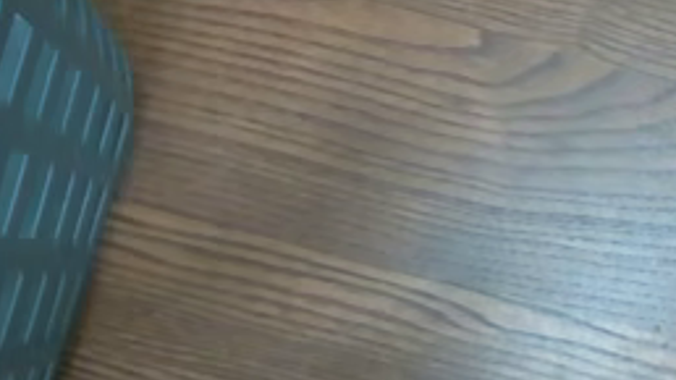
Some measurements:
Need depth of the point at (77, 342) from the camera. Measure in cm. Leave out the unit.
40.6
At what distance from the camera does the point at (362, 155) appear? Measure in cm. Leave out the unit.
40.2
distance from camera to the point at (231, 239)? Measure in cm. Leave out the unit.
40.4
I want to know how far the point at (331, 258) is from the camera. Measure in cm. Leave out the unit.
39.8
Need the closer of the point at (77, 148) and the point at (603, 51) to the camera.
point at (77, 148)
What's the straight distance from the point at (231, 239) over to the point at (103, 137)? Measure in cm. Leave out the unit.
7.5
